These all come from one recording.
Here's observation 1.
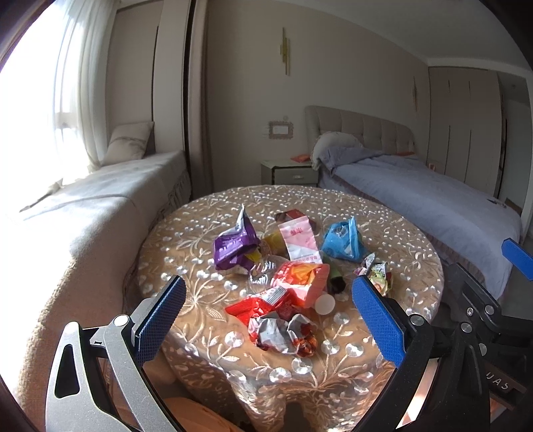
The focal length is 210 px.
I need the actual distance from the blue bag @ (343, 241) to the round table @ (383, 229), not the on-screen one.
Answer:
22.5 centimetres.
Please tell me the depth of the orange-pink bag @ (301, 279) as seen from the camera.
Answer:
24.7 centimetres.
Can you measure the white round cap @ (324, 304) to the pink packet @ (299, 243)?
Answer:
10.2 centimetres.
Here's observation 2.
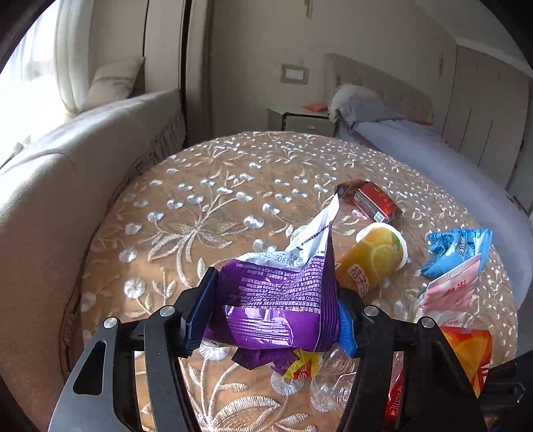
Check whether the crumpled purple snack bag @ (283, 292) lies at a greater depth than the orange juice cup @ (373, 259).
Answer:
No.
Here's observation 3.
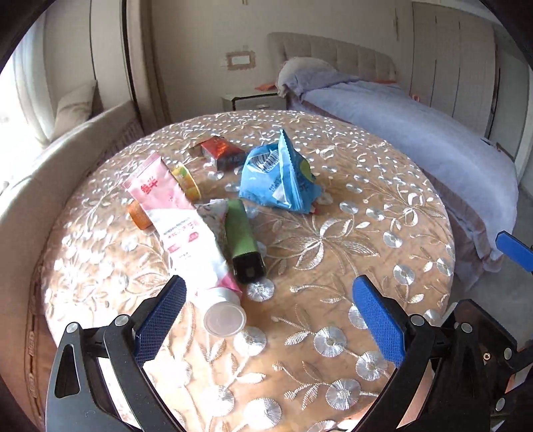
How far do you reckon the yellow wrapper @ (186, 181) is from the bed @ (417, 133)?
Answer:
96.6 centimetres.
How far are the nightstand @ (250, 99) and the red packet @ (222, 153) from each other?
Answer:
140.6 centimetres.
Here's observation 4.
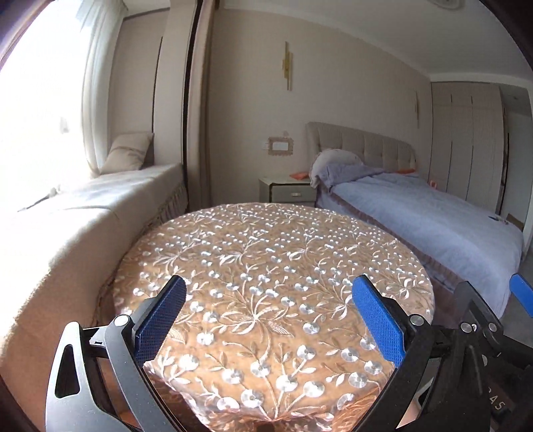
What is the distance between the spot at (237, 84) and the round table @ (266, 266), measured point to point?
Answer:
195.2 centimetres.
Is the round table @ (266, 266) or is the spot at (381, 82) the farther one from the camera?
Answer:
The spot at (381, 82).
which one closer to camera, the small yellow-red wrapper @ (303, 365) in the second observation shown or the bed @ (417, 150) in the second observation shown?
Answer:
The small yellow-red wrapper.
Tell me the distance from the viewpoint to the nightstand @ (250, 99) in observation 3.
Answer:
140.1 centimetres.
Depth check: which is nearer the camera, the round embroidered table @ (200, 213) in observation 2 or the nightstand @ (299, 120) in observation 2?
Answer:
The round embroidered table.
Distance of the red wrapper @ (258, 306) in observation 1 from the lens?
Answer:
21.7 centimetres.
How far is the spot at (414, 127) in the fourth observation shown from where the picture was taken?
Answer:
236.9 centimetres.
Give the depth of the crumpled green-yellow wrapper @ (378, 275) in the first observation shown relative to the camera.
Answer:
27.1 centimetres.
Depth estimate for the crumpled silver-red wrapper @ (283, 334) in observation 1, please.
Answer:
19.5 centimetres.
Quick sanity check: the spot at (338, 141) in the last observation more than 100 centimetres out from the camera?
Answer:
Yes.
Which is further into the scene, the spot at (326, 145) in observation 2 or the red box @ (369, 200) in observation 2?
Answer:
The spot at (326, 145) in observation 2.
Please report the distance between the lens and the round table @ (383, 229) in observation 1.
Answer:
49.6 centimetres.
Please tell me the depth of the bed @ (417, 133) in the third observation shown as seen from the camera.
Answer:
68.2 centimetres.
